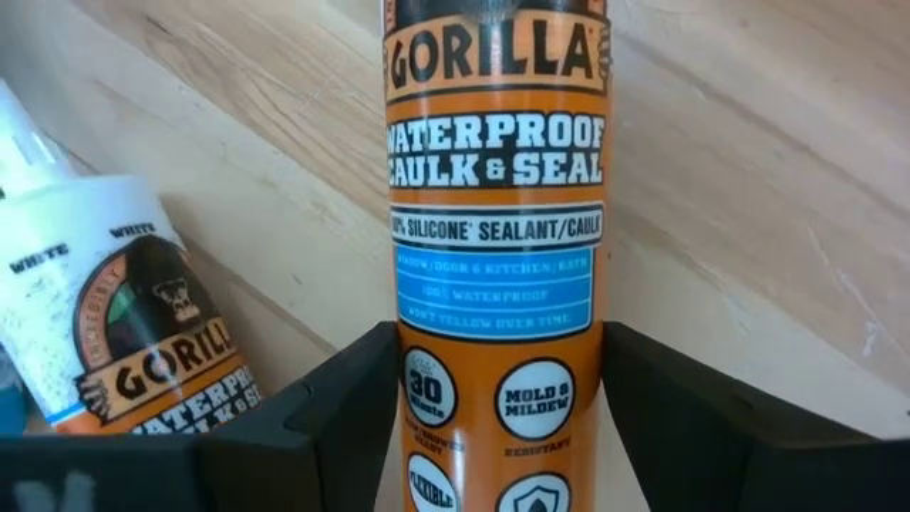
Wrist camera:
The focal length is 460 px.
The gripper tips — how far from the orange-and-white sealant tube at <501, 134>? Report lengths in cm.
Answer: 5.0
